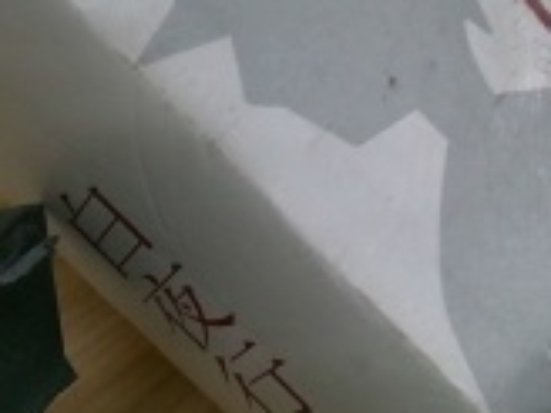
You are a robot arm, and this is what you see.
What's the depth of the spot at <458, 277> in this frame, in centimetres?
7.6 cm

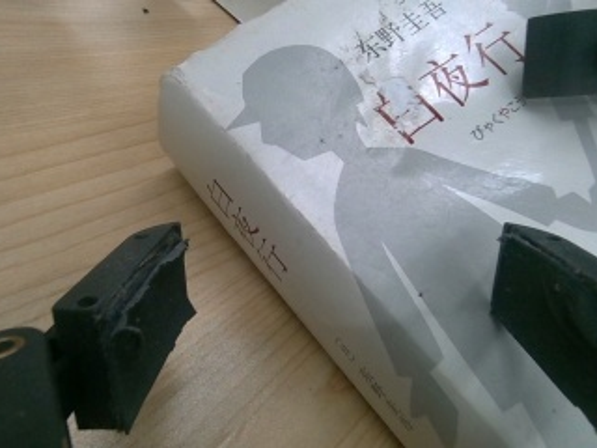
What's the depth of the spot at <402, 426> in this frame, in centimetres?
11.3 cm

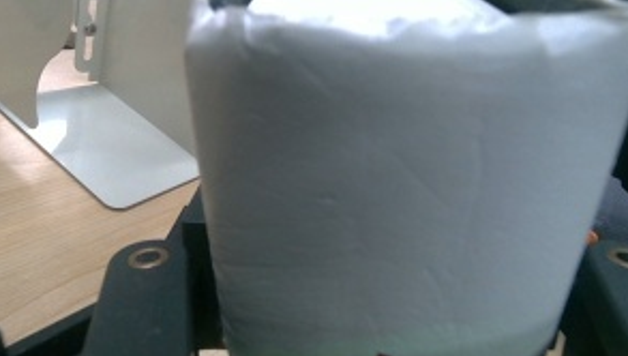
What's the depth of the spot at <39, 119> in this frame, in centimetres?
31.8 cm

